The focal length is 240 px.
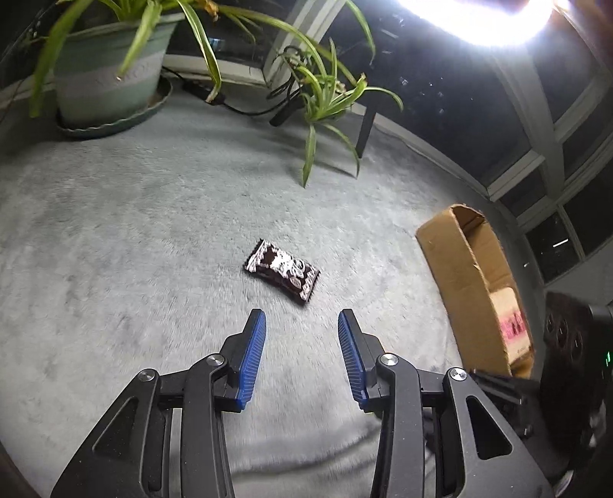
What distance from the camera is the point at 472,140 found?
1.611 ft

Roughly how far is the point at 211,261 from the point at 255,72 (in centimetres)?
32.9

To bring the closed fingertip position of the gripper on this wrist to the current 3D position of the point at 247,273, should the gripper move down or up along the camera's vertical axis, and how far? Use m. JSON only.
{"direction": "up", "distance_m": 0.022}

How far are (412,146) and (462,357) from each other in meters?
0.459

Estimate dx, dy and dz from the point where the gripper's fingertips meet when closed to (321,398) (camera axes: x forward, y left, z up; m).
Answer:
(0.005, -0.013, -0.061)

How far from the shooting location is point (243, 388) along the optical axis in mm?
71

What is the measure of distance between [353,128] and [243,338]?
37.3cm

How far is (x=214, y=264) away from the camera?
14.9 centimetres

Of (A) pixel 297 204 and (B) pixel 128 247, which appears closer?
(B) pixel 128 247

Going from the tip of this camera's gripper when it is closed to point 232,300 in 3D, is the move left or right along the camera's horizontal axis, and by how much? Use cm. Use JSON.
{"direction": "left", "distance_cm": 4.4}

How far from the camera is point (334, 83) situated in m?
0.180

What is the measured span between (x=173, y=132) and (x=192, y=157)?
4.5 cm

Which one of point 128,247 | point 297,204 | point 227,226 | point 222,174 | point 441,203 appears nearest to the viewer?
point 128,247

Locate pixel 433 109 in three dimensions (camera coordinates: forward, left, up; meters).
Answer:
(0.405, -0.300, 0.333)

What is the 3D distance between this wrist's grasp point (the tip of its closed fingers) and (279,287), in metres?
0.037

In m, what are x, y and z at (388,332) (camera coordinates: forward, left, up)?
(0.185, -0.074, -0.067)

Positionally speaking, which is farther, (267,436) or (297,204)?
(297,204)

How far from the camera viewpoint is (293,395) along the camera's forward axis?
0.129 meters

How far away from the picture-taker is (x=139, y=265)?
0.406 ft

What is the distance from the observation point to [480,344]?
0.187 m

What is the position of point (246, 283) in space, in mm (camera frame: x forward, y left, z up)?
(153, 37, -20)

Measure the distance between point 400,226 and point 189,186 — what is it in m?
0.233

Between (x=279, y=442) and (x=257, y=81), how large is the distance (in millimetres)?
429

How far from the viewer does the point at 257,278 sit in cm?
15.8

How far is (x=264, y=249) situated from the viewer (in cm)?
16.8

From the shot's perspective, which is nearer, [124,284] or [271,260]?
[124,284]

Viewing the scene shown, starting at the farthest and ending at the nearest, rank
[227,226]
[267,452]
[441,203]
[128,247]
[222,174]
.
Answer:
[441,203] → [222,174] → [227,226] → [128,247] → [267,452]
